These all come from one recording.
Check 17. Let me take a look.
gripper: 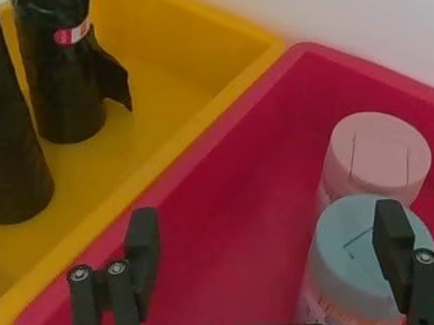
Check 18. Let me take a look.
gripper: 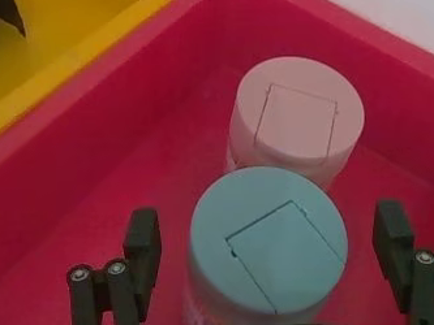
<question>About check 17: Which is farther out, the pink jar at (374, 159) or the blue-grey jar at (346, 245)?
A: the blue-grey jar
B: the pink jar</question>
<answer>B</answer>
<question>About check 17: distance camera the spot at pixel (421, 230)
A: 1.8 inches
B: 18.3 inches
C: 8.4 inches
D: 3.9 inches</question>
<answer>C</answer>
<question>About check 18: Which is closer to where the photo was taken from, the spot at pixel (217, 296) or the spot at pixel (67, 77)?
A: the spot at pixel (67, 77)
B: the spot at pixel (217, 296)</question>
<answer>B</answer>
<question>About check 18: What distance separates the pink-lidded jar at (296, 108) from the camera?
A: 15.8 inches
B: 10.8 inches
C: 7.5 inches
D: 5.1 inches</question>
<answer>C</answer>
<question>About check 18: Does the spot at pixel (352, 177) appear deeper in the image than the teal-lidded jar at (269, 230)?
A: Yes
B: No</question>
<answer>A</answer>
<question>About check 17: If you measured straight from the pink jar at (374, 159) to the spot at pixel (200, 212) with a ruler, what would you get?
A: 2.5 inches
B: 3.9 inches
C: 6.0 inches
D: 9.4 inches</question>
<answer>B</answer>
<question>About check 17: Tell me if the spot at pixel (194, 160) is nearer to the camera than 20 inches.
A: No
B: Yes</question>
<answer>B</answer>
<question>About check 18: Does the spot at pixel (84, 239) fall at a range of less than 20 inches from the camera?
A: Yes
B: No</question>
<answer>A</answer>
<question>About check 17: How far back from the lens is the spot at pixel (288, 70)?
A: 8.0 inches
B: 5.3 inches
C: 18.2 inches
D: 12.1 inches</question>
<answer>D</answer>
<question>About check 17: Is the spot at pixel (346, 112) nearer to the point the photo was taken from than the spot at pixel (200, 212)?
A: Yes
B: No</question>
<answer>B</answer>
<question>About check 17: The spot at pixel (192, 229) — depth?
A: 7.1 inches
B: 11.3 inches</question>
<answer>B</answer>
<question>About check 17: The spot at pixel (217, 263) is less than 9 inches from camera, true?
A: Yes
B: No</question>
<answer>B</answer>
